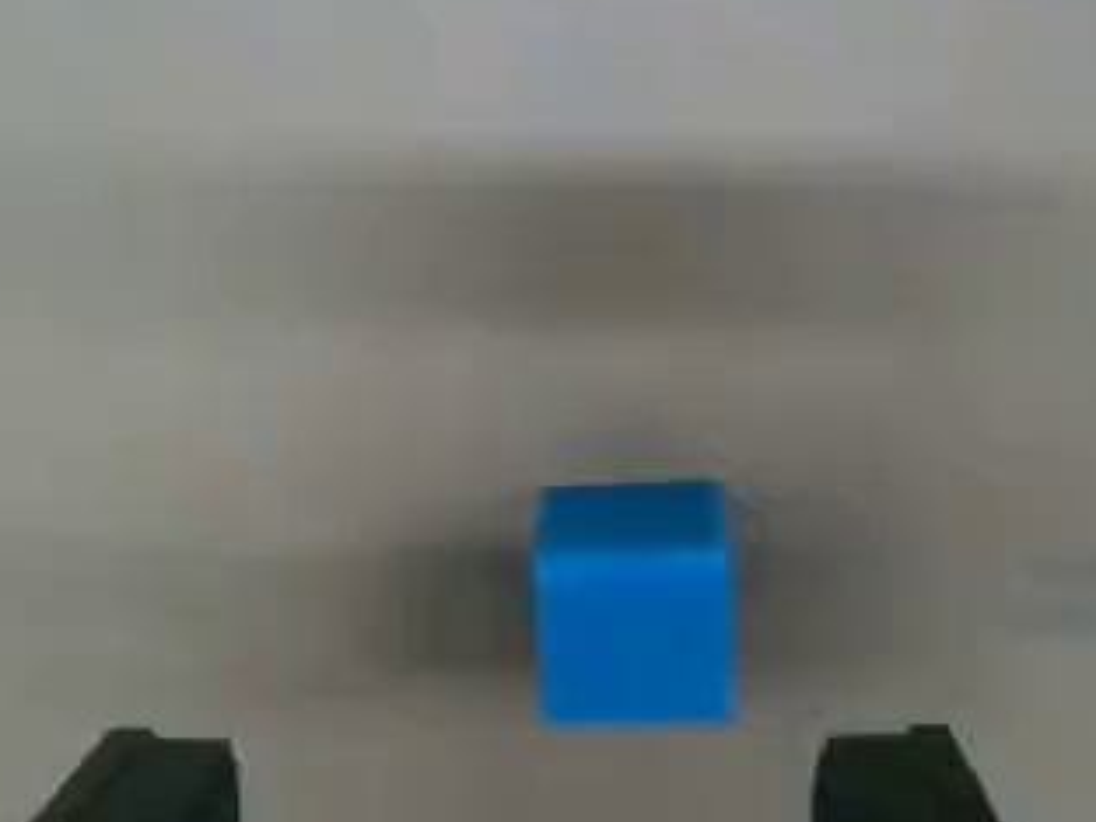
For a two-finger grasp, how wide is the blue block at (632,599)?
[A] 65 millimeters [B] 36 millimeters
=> [B]
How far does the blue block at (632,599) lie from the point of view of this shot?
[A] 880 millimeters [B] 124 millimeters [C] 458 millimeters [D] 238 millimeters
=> [D]
